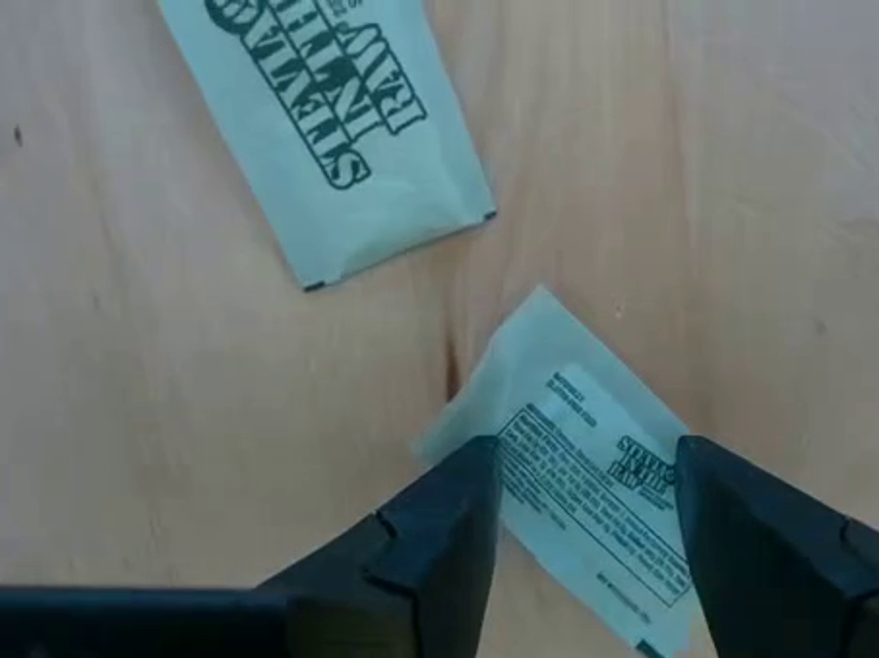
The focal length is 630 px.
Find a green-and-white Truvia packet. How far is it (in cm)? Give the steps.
Position in the image: (320, 76)
Endpoints: (232, 147), (440, 63)
Span in the image = sqrt((440 - 232)^2 + (147 - 63)^2) = 224 px
True span ≈ 3.0 cm
Depth = focal length * true span / span in the image = 630 * 3.0 / 224 = 8.4 cm
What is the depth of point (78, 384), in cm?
9.3
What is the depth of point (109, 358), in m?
0.092
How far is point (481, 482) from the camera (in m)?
0.084
